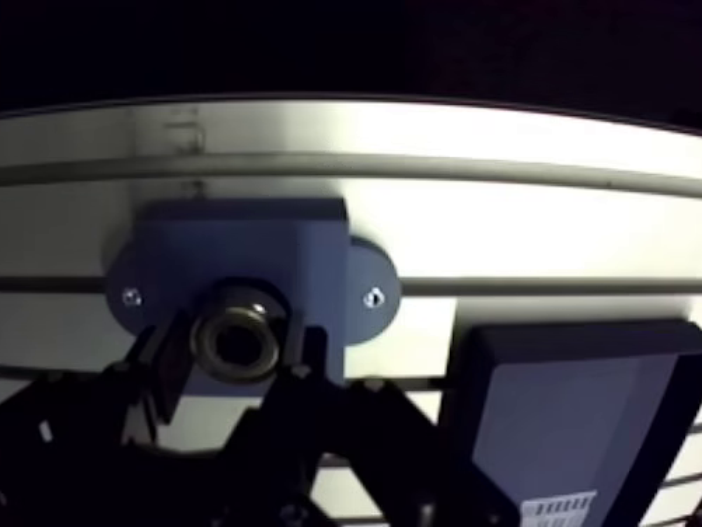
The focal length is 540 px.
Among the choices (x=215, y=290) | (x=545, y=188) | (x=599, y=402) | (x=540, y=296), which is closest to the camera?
(x=215, y=290)

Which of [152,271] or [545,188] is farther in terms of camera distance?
[545,188]

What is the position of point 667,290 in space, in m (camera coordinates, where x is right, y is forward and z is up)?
(0.157, 0.233, -0.012)

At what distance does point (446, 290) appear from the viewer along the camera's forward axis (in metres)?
0.225

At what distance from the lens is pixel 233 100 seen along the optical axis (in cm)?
18.4

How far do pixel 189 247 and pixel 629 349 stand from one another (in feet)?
0.606

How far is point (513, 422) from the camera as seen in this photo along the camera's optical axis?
24.6cm

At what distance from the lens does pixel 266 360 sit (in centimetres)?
17.5

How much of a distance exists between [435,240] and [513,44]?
8.3 cm

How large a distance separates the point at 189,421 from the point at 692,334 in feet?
0.811

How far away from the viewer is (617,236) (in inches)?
8.43

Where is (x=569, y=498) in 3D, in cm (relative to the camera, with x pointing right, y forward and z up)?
(13.0, 27.6, -13.7)

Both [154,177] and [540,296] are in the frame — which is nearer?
[154,177]

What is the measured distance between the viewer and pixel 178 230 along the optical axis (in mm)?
176

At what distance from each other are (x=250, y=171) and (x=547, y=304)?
5.44 inches

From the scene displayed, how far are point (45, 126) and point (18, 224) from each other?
4.6 cm

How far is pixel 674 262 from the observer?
222 mm

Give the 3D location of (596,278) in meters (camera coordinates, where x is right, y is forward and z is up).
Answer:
(0.113, 0.229, -0.006)

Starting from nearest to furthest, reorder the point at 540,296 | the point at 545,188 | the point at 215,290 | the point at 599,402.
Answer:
the point at 215,290 → the point at 545,188 → the point at 540,296 → the point at 599,402

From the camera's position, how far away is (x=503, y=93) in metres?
0.193

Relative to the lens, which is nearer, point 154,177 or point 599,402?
point 154,177

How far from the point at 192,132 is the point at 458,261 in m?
0.115

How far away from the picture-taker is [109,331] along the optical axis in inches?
8.58
